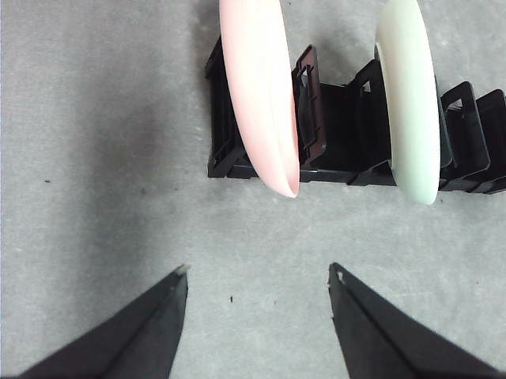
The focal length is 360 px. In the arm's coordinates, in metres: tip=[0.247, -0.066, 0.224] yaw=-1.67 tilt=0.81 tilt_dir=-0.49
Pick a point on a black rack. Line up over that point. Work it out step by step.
Black rack: at (343, 129)
Going straight down, the gripper lands at: (169, 309)
Offset right in the image ≈ 0.178 m
Offset up in the image ≈ 0.200 m
Image right, in the arm's axes = (cos(yaw), sin(yaw)) = (cos(-1.67), sin(-1.67)) = (-0.099, -0.995)
Image up, in the arm's axes = (-sin(yaw), cos(yaw)) = (0.995, -0.099)
Move = offset right × image right + offset up × image up = 0.178 × (-0.099, -0.995) + 0.200 × (0.995, -0.099) = (0.181, -0.197) m
New position = tip + move = (0.247, -0.066) + (0.181, -0.197) = (0.428, -0.263) m
Length of the move = √(0.181² + (-0.197)²) = 0.268 m
Lined up to begin with (within 0.02 m)? 0.268 ≥ 0.02, so no
